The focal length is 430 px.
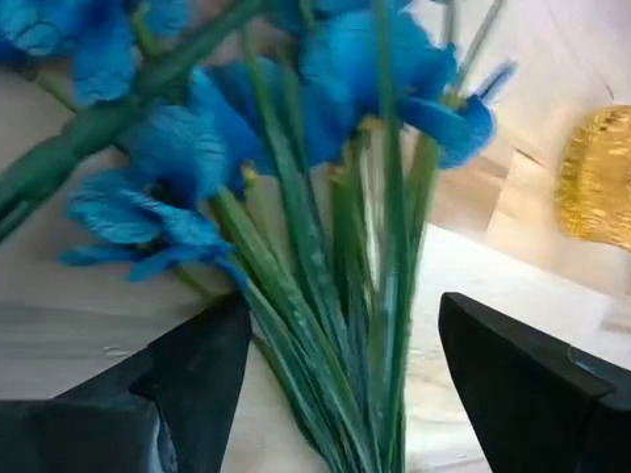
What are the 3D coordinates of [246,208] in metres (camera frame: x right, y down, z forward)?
(-0.016, -0.006, 0.098)

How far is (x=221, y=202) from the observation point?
3.68 inches

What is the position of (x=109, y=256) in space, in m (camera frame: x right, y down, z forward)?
(-0.041, 0.004, 0.084)

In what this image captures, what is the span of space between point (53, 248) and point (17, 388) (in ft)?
0.093

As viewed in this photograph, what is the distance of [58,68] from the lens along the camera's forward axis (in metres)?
0.072

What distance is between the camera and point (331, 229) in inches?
4.37

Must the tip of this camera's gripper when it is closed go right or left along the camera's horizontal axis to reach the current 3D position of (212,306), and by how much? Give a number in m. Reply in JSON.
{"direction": "left", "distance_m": 0.030}

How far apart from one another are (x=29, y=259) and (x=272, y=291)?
1.99 inches

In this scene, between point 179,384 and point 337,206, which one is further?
point 337,206

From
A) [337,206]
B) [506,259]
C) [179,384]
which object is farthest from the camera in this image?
[506,259]

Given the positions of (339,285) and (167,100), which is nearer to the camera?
(167,100)

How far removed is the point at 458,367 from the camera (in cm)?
9.5

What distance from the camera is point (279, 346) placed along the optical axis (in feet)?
0.359

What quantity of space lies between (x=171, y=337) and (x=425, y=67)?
0.274 ft

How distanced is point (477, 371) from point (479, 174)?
8.1cm

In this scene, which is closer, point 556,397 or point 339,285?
point 556,397

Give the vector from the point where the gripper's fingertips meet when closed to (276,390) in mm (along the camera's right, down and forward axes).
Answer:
(-18, 23, 9)

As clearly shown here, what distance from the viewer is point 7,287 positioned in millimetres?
74

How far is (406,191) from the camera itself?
119mm

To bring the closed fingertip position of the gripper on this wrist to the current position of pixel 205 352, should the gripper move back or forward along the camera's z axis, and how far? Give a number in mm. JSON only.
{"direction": "back", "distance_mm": 35}

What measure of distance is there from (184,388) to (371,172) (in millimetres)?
70

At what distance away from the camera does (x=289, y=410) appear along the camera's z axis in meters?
0.124

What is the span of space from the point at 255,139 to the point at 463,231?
0.088m

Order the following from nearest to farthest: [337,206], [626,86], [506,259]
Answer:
[337,206], [506,259], [626,86]

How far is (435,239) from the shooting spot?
142 millimetres

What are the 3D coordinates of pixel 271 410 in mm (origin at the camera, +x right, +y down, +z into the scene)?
(-13, 49, 119)

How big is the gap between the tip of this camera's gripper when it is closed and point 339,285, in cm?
0.8
